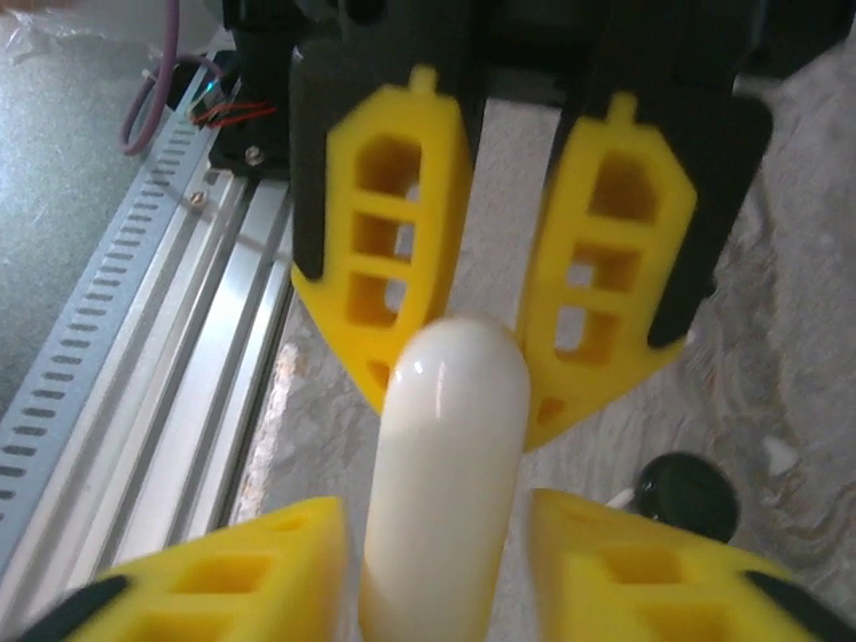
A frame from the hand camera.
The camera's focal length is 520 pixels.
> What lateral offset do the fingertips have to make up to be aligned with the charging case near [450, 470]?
Right: 0.2 cm
